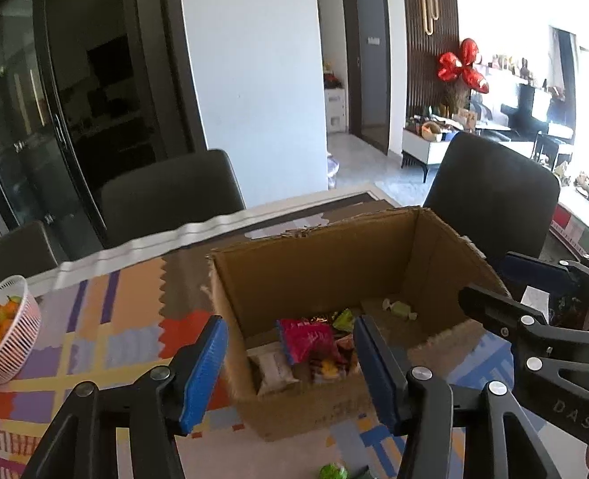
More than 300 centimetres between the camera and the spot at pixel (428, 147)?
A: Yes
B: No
B
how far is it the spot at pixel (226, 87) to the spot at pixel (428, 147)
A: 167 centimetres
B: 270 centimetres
A
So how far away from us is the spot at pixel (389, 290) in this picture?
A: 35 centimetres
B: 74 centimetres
A
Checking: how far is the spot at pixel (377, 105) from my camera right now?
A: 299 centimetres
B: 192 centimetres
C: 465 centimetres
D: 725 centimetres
A
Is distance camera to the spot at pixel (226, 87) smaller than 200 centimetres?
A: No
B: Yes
B
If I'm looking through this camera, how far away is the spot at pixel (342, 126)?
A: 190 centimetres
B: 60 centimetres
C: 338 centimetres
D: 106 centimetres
C
